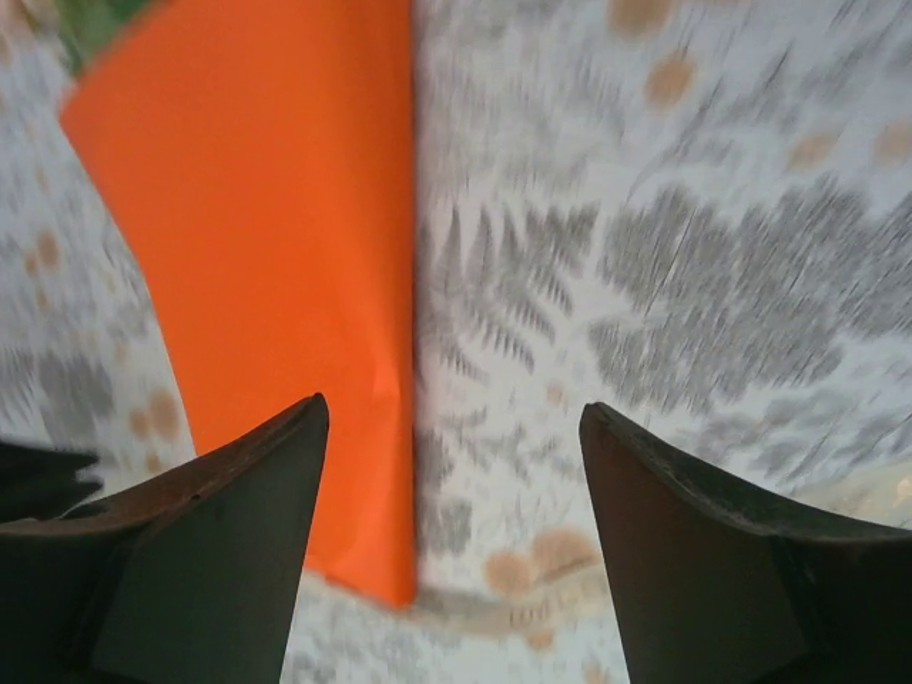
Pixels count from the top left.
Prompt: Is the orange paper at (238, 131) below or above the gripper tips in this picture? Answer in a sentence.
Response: The orange paper at (238, 131) appears above the gripper tips in the picture.

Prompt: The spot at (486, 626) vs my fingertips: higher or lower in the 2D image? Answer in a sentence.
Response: In the 2D image, the spot at (486, 626) appears lower than the fingertips.

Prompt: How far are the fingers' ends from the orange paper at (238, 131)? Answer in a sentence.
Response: The separation between the fingertips and the orange paper at (238, 131) measures 26.1 centimeters.

